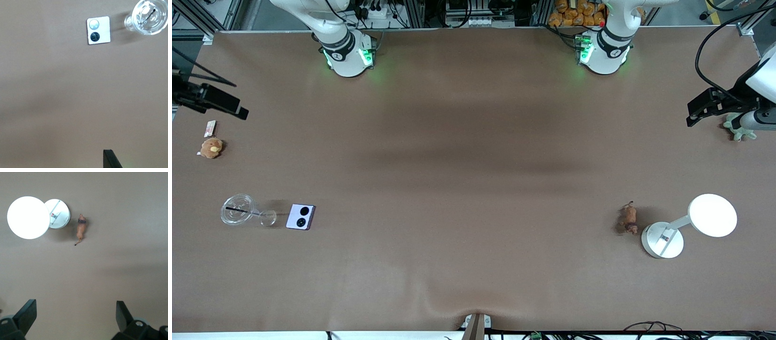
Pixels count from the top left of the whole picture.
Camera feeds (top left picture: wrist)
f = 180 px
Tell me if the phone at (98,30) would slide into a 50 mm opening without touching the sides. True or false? false
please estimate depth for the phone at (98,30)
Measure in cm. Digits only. 61.6
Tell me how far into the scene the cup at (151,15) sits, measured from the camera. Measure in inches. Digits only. 18.1
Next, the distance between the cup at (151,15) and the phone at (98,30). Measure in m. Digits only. 0.188
